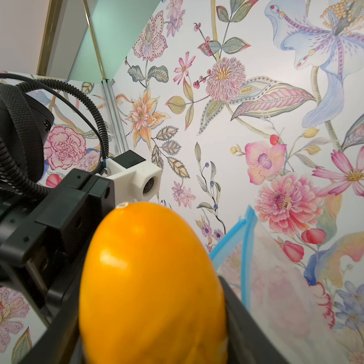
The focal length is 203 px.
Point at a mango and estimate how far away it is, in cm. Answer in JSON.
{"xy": [153, 283], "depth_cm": 6.5}
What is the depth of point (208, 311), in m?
0.068
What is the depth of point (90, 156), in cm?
73.5
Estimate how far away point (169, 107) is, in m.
0.601
